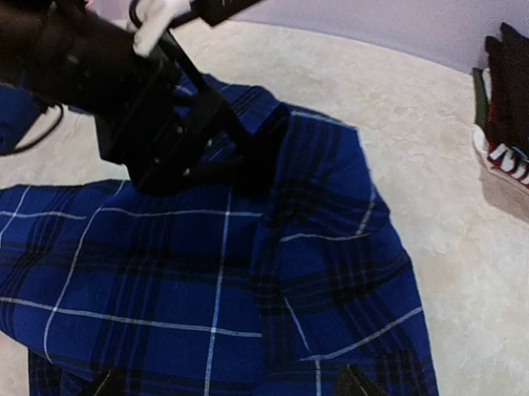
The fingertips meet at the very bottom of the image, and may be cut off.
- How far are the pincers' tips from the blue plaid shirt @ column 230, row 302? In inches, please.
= 5.6
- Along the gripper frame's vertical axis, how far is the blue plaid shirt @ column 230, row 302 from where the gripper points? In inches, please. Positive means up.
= -2.6
